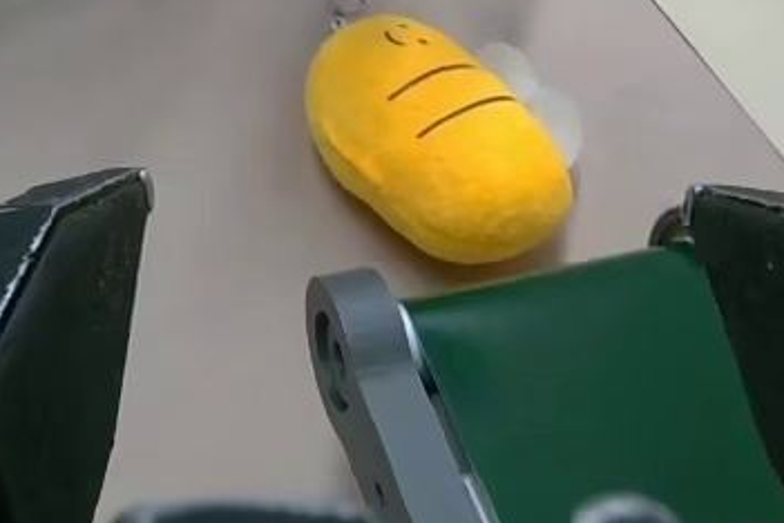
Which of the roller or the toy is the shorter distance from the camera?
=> the roller
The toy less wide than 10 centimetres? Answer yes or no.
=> yes
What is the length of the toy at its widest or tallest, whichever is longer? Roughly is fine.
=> around 10 centimetres
